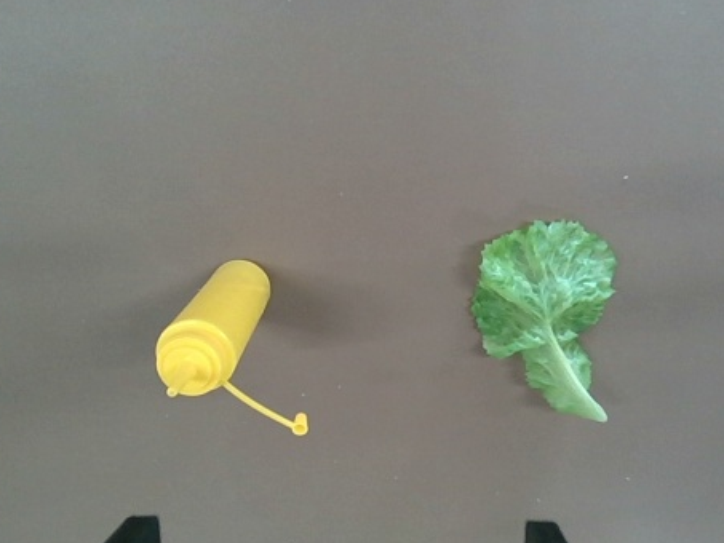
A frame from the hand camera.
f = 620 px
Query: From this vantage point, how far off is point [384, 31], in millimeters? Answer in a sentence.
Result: In camera coordinates, point [384, 31] has a depth of 442 millimeters.
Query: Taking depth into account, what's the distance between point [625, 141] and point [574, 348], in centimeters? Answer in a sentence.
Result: A string stretched from point [625, 141] to point [574, 348] would measure 16.8 centimeters.
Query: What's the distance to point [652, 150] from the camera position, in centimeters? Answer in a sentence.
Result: Point [652, 150] is at a depth of 46.3 centimeters.
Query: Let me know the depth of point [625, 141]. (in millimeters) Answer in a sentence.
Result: The depth of point [625, 141] is 462 millimeters.
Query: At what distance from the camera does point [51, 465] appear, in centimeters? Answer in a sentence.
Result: The range from the camera to point [51, 465] is 56.0 centimeters.
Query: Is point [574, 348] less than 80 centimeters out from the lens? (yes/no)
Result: yes
